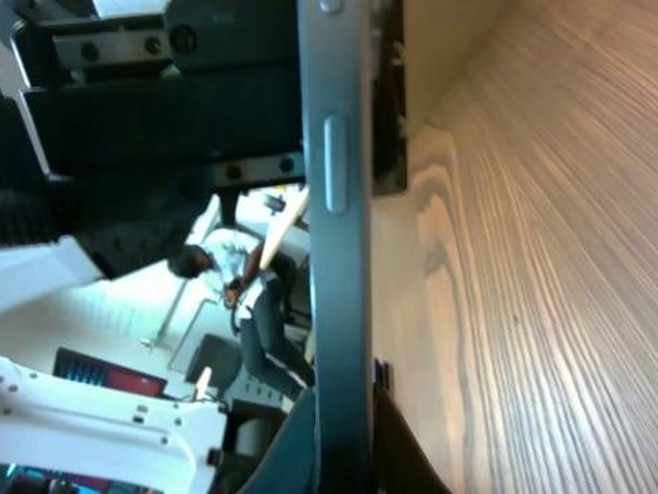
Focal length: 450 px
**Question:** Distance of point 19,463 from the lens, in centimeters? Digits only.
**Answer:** 32.6

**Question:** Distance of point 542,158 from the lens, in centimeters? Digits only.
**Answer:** 39.6

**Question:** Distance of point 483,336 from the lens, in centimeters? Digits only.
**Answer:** 37.3

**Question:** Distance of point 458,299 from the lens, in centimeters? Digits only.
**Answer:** 42.9

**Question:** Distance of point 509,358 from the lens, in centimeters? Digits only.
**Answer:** 33.6

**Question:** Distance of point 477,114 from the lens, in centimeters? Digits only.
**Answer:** 54.5

